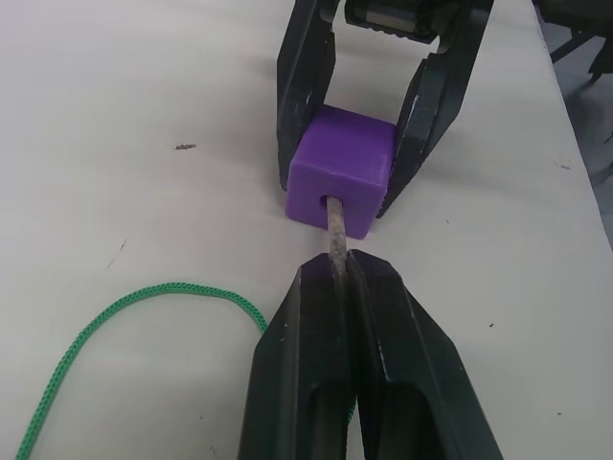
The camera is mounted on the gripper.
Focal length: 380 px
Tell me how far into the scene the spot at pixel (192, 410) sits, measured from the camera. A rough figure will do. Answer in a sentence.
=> The range from the camera to the spot at pixel (192, 410) is 0.10 meters.
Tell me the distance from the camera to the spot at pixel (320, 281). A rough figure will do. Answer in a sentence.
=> The spot at pixel (320, 281) sits 0.08 meters from the camera.
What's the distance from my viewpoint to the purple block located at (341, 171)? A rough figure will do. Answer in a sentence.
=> Relative to the camera, the purple block located at (341, 171) sits at a depth of 0.12 meters.
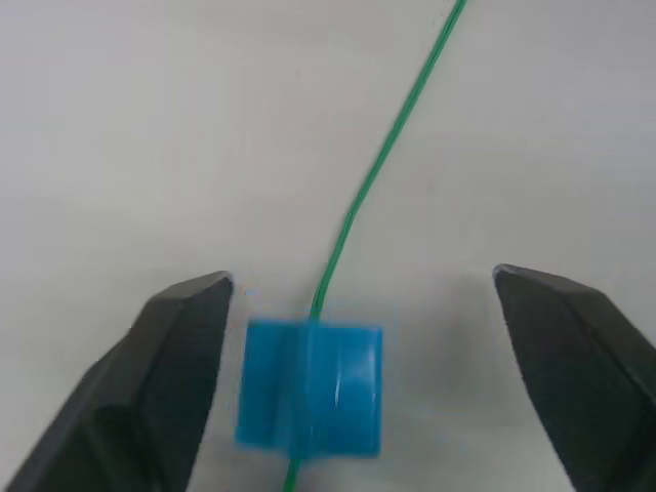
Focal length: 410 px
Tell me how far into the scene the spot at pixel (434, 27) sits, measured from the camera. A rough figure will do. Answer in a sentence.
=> The range from the camera to the spot at pixel (434, 27) is 0.14 meters.
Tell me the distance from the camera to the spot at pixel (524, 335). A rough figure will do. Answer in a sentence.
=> The spot at pixel (524, 335) sits 0.09 meters from the camera.
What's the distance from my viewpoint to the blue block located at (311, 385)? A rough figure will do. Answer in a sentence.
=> Relative to the camera, the blue block located at (311, 385) sits at a depth of 0.09 meters.
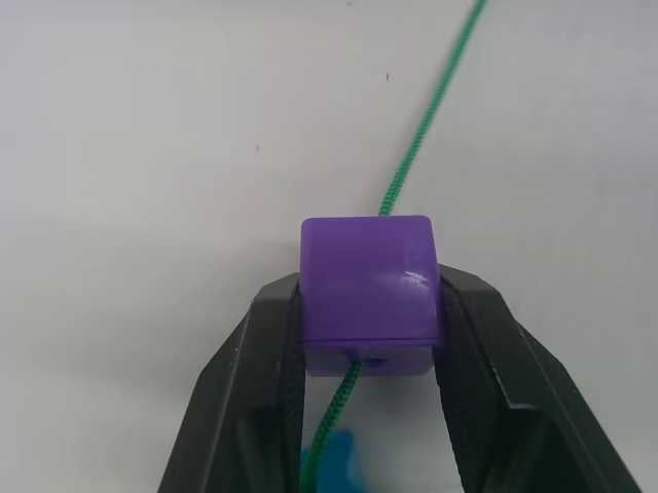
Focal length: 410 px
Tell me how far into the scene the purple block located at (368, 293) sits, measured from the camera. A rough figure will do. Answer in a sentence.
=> The range from the camera to the purple block located at (368, 293) is 0.08 meters.
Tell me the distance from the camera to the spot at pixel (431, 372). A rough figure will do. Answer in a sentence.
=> The spot at pixel (431, 372) sits 0.10 meters from the camera.
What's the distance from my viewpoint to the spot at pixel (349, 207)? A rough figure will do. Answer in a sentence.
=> Relative to the camera, the spot at pixel (349, 207) sits at a depth of 0.12 meters.
